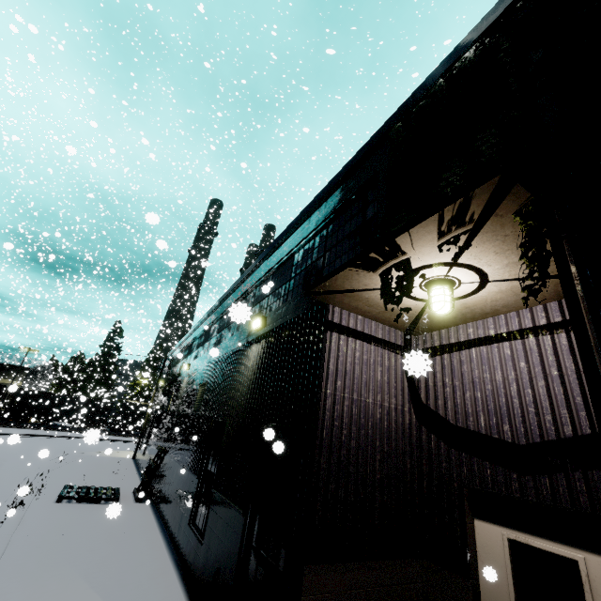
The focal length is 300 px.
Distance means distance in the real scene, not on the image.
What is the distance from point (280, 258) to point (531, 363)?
223 inches

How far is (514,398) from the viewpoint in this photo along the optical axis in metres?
4.00

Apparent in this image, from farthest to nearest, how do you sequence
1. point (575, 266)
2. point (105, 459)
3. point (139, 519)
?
point (105, 459) → point (139, 519) → point (575, 266)

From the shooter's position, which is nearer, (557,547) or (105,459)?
(557,547)

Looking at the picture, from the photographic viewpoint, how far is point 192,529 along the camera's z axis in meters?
7.33

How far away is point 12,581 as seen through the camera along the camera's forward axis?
551cm

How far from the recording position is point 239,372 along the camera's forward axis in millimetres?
7844

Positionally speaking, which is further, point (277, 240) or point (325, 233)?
point (277, 240)

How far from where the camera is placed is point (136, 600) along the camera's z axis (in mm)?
5484

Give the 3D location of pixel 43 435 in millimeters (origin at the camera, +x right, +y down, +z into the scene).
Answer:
(-26509, 13909, 31016)

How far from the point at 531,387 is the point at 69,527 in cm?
1164

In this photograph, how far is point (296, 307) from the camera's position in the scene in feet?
19.9

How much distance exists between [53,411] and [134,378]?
1896 centimetres

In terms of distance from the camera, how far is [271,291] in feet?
26.7

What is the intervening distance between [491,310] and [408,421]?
2.22 metres

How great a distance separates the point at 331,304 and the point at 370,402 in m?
1.67

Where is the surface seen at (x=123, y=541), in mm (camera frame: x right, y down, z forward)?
(-4683, 6372, 7949)

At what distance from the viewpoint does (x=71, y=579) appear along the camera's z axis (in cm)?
583

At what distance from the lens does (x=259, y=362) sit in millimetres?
6867

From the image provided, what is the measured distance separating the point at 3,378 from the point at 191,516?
56.7 metres

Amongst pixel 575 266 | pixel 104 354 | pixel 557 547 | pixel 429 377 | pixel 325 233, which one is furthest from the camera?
pixel 104 354

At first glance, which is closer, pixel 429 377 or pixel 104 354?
pixel 429 377

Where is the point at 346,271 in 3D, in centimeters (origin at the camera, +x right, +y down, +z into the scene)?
(61, -38, 395)
